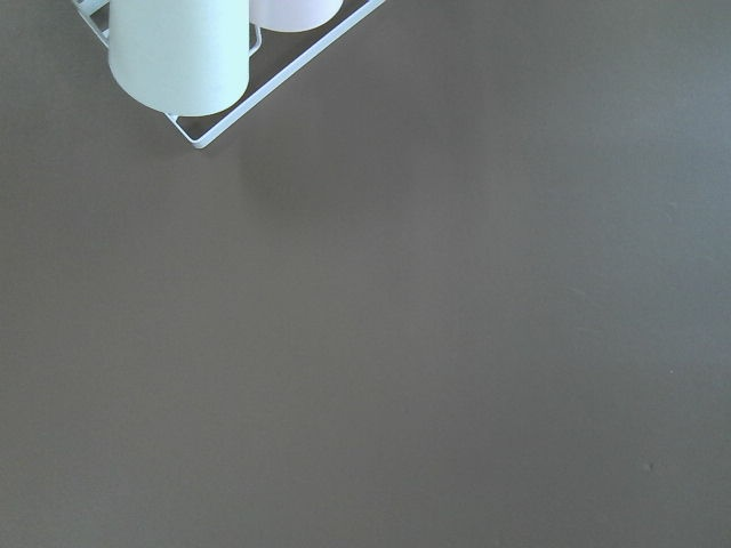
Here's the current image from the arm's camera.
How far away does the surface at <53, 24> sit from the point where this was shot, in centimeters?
34.5cm.
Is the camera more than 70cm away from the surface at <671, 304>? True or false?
False.
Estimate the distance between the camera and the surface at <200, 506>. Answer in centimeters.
33.0cm.
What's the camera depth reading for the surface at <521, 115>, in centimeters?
36.6cm.
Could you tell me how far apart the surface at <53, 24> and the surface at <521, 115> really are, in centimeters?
31.7cm.
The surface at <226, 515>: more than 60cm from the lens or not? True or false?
False.
